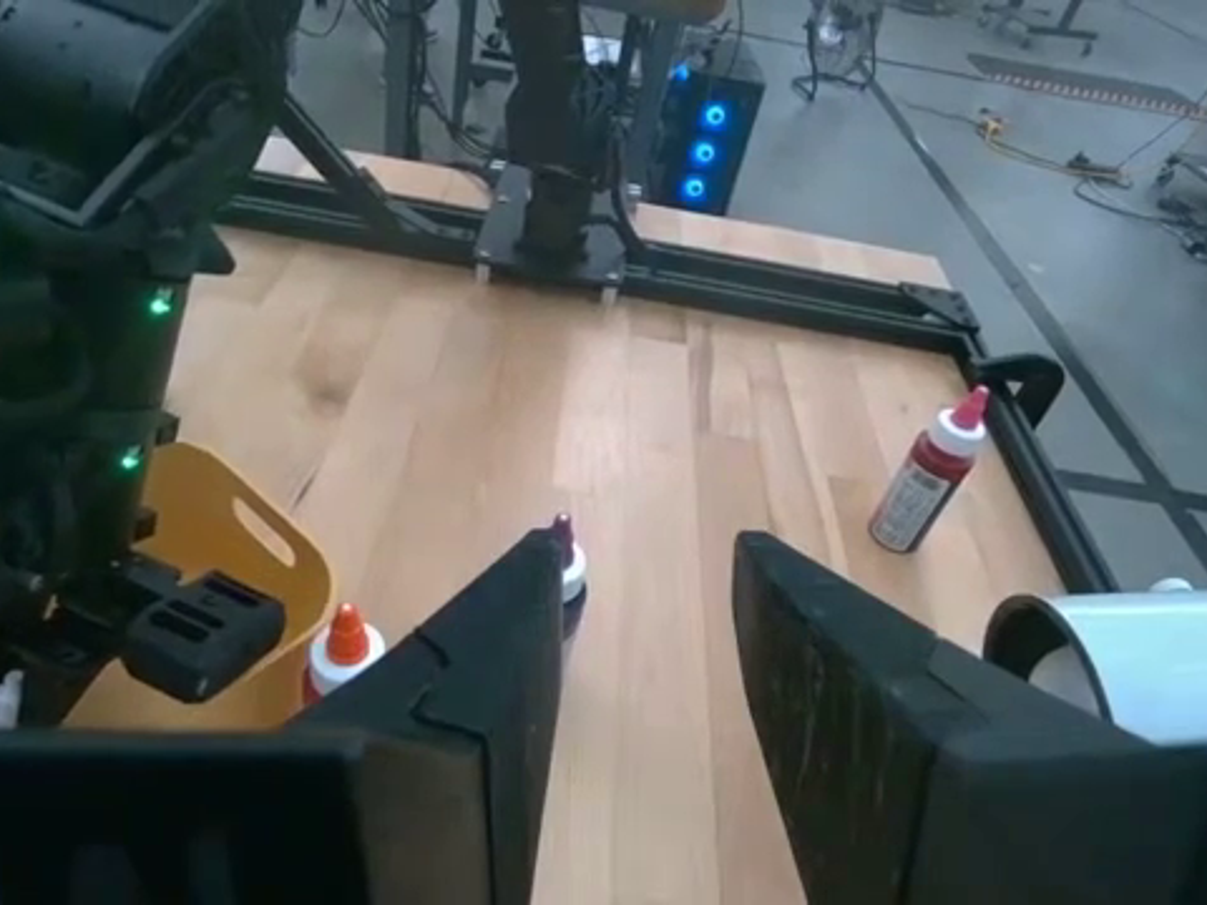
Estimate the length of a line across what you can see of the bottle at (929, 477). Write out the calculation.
Actual size ≈ 11.5 cm
Edge pixels: (887, 549), (982, 389)
Apparent size = √((982 − 887)² + (549 − 389)²) = 186 px
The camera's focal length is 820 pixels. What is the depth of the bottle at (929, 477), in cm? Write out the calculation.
Distance from the camera = focal length × actual size ÷ apparent size = 820 × 11.5 ÷ 186 = 50.7 cm
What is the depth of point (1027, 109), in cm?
452.5
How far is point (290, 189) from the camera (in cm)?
71.7
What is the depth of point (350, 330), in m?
0.61
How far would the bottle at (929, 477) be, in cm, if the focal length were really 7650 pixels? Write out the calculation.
Distance from the camera = focal length × actual size ÷ apparent size = 7650 × 11.5 ÷ 186 = 473.0 cm
